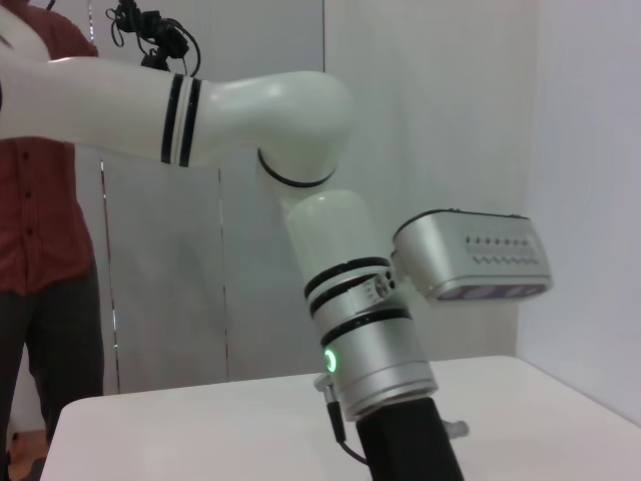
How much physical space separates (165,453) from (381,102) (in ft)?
3.951

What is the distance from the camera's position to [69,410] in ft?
2.100

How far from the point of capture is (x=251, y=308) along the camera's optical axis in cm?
200.0

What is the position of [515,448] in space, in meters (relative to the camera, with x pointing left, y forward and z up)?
(-0.182, 0.591, -0.199)

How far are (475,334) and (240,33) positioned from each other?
1137mm

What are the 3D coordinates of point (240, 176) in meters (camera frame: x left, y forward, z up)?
(0.273, 1.916, 0.207)

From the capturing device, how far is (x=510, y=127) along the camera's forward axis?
109.2 centimetres

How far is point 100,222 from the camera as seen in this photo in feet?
6.062

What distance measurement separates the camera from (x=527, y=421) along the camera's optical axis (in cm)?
64.8

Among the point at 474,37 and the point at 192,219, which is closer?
the point at 474,37

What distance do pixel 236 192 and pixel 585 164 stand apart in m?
1.351

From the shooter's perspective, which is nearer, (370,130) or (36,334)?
(36,334)

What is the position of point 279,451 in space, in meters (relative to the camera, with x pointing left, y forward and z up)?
(0.044, 0.570, -0.196)

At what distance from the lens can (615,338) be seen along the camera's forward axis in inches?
26.31

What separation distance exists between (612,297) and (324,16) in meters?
1.460

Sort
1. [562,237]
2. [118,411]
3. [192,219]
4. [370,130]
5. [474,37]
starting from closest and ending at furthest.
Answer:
[118,411] < [562,237] < [474,37] < [370,130] < [192,219]

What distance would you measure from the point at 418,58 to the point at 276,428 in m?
1.019

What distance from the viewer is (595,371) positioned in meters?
0.700

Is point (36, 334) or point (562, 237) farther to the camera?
point (36, 334)

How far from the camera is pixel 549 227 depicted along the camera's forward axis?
0.767 m

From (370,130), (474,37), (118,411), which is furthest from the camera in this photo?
(370,130)

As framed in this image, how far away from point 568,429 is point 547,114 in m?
0.379

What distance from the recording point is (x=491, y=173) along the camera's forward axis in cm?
115.0
